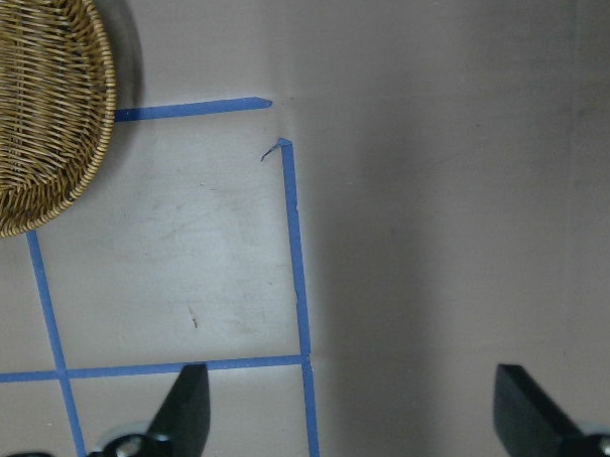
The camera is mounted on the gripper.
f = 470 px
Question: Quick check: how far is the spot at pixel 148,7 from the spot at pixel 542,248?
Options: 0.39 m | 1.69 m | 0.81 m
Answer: 0.39 m

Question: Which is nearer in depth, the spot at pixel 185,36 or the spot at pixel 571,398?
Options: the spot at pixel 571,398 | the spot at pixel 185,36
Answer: the spot at pixel 185,36

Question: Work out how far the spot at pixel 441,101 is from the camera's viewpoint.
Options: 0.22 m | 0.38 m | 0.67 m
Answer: 0.38 m

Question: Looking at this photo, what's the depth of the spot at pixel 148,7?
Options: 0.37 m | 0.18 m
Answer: 0.37 m

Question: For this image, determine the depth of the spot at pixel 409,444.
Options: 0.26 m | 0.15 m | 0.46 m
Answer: 0.46 m

